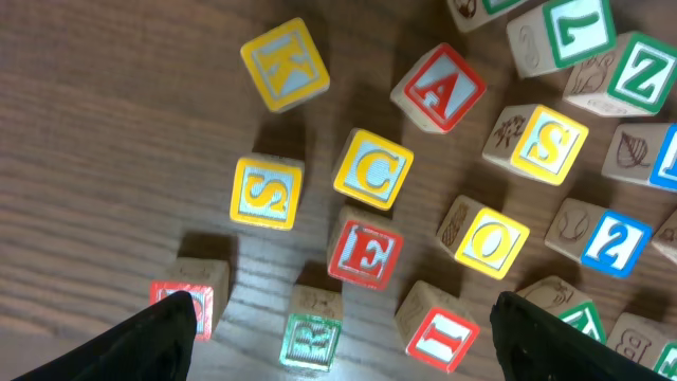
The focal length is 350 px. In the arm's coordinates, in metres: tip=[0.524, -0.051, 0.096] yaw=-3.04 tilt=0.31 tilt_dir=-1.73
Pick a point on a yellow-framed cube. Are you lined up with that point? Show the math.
Yellow-framed cube: pixel (269, 175)
Where the gripper would land: (324, 224)
Gap right in the picture ≈ -0.027 m
Gap up in the picture ≈ 0.031 m
Picture right, in the arm's axes = (cos(yaw), sin(yaw)) = (cos(-3.04), sin(-3.04)) = (-0.995, -0.101)
Picture up, in the arm's axes = (-sin(yaw), cos(yaw)) = (0.101, -0.995)
Move = gap right × picture right + gap up × picture up = -0.027 × (-0.995, -0.101) + 0.031 × (0.101, -0.995) = (0.030, -0.028) m
New position = tip + move = (0.524, -0.051) + (0.030, -0.028) = (0.554, -0.079) m
Distance to move = √(0.030² + (-0.028)²) = 0.041 m
Lined up (within 0.02 m)? 0.041 ≥ 0.02, so no
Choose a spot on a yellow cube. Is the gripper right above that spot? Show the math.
Yellow cube: pixel (280, 56)
Where the gripper would land: (324, 224)
Gap right in the picture ≈ -0.020 m
Gap up in the picture ≈ 0.082 m
Picture right, in the arm's axes = (cos(yaw), sin(yaw)) = (cos(-3.04), sin(-3.04)) = (-0.995, -0.101)
Picture up, in the arm's axes = (-sin(yaw), cos(yaw)) = (0.101, -0.995)
Move = gap right × picture right + gap up × picture up = -0.020 × (-0.995, -0.101) + 0.082 × (0.101, -0.995) = (0.028, -0.080) m
New position = tip + move = (0.524, -0.051) + (0.028, -0.080) = (0.552, -0.131) m
Distance to move = √(0.028² + (-0.080)²) = 0.085 m
Lined up (within 0.02 m)? 0.085 ≥ 0.02, so no
